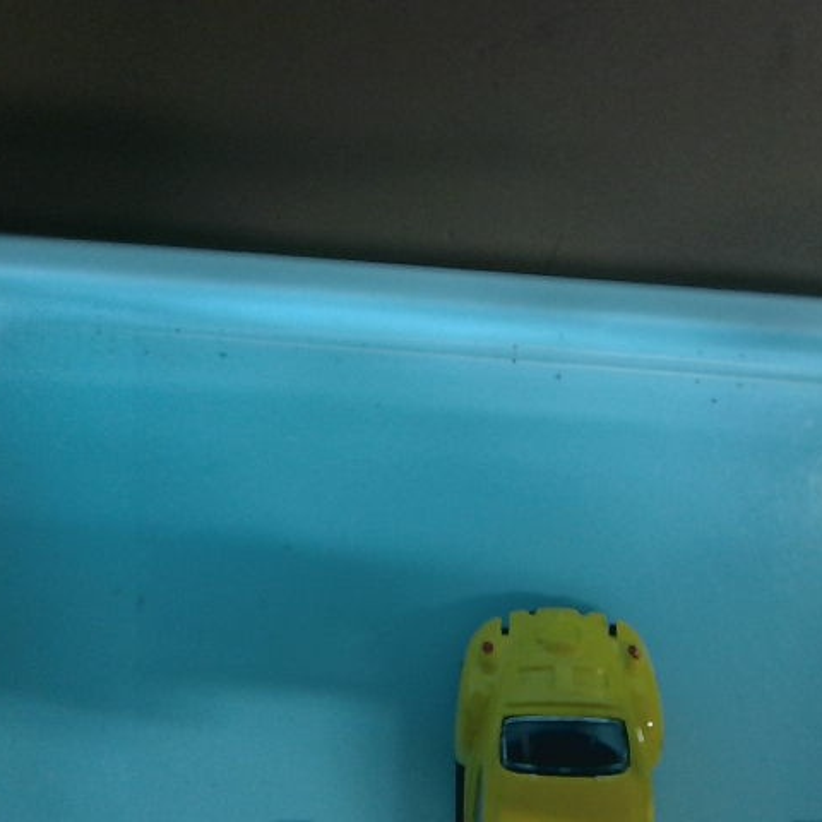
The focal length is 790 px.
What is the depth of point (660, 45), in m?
0.188
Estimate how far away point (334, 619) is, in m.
0.199
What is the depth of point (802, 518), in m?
0.196
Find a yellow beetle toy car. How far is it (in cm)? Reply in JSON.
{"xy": [560, 723], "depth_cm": 15.5}
